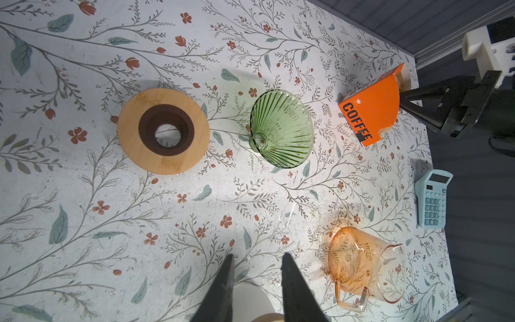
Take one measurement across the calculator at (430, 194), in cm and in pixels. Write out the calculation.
Actual size ≈ 14.7 cm
Edges: (425, 228), (435, 169)
Size in pixels = √((435 - 425)² + (228 - 169)²) = 60 px
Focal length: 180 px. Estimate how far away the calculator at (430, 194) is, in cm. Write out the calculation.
Depth = focal length · actual size / size in pixels = 180 · 14.7 / 60 = 44.1 cm
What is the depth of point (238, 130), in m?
0.288
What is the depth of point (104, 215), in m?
0.202
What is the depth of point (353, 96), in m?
0.366
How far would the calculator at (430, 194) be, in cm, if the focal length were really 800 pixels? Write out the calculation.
Depth = focal length · actual size / size in pixels = 800 · 14.7 / 60 = 196.0 cm
